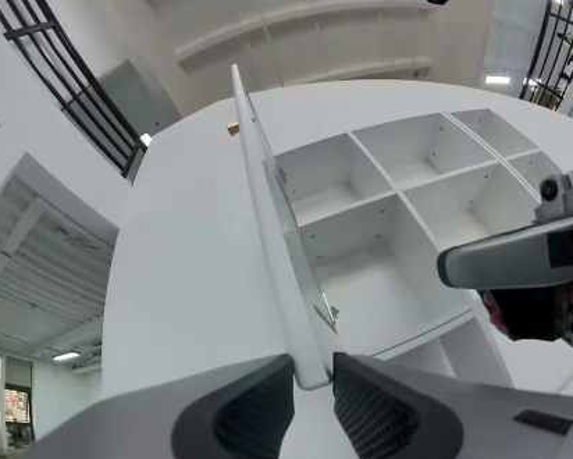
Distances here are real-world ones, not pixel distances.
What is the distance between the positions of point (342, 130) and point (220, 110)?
1313 mm

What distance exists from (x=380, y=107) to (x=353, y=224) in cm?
109.2

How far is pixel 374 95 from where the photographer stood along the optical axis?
132.1 cm

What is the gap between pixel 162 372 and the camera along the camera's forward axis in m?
0.65

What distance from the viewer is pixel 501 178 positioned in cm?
46.6

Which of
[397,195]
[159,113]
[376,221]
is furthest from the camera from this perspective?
[159,113]

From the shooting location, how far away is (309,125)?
1228 millimetres

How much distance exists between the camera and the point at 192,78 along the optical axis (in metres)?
3.44

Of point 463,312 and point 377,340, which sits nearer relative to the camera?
point 463,312

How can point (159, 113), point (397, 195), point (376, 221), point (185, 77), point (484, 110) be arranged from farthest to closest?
1. point (185, 77)
2. point (159, 113)
3. point (484, 110)
4. point (376, 221)
5. point (397, 195)

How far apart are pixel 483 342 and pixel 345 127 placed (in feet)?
3.88

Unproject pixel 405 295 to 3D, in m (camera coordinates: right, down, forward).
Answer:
(0.358, 0.197, 0.554)

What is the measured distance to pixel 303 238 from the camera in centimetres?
54.3

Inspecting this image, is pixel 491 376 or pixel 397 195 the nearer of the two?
pixel 491 376

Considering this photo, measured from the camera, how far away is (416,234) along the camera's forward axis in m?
0.45

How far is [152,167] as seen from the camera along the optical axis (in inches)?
63.36

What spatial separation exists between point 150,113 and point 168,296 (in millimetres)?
3370

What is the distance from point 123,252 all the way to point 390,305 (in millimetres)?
1430

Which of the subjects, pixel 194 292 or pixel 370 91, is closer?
pixel 194 292

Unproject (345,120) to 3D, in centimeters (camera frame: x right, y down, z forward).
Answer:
(34.0, -66.6, 117.6)

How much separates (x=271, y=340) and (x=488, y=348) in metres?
0.57

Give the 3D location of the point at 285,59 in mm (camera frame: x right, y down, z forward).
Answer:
(-91, -3275, 3518)

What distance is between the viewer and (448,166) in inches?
27.84
